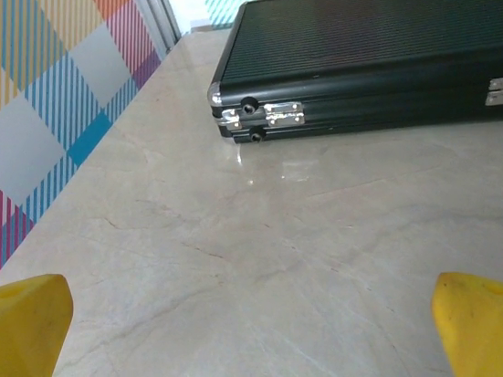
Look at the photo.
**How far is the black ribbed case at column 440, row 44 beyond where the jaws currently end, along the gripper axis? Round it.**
0.22 metres.

